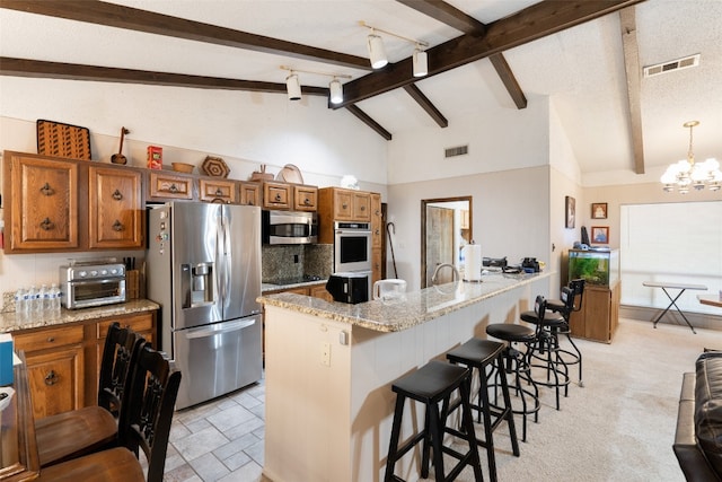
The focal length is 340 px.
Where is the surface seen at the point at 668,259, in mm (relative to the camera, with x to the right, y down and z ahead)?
(5381, 316, 6031)

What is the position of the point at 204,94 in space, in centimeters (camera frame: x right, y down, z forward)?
(-180, -169, 398)

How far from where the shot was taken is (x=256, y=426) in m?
2.75

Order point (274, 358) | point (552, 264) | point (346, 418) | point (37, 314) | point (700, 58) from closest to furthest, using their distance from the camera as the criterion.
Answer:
point (346, 418) < point (274, 358) < point (37, 314) < point (700, 58) < point (552, 264)

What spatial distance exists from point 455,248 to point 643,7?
15.5 ft

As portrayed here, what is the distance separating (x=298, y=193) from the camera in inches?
176

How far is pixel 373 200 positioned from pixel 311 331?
359cm

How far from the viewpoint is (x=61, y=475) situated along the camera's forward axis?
4.39 ft

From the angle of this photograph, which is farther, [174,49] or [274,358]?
[174,49]

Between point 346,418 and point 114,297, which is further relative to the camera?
point 114,297

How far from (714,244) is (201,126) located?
25.8ft

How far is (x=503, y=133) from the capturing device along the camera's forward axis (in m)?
5.23

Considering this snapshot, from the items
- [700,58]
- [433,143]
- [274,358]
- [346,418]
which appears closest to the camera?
[346,418]

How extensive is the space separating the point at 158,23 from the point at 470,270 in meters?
3.08

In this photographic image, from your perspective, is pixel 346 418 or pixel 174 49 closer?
pixel 346 418

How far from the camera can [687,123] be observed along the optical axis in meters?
4.75

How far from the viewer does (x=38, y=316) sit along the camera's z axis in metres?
2.57

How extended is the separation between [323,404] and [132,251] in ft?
8.64

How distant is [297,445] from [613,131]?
593 cm

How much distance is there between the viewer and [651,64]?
3881mm

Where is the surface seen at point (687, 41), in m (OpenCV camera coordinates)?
(3.33, -2.04, 3.51)

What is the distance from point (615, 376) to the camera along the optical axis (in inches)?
146

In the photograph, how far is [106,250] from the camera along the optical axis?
303 cm
